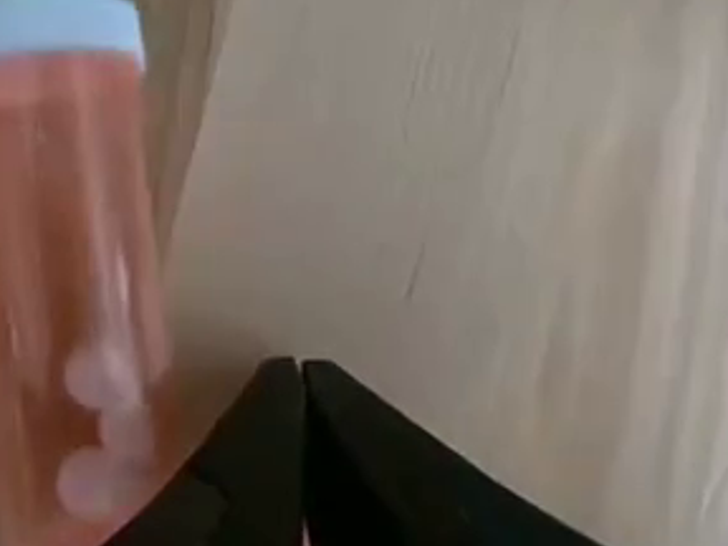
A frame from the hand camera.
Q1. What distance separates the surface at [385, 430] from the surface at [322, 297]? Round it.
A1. 3 centimetres

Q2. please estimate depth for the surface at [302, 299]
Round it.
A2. 11 centimetres

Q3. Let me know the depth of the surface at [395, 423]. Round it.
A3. 9 centimetres

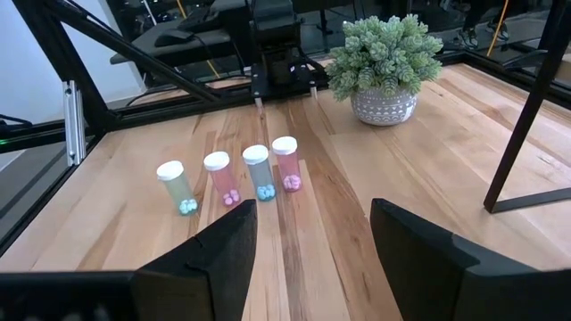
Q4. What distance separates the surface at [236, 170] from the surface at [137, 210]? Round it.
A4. 13 centimetres

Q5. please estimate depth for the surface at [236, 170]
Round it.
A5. 39 centimetres

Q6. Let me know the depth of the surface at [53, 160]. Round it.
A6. 49 centimetres

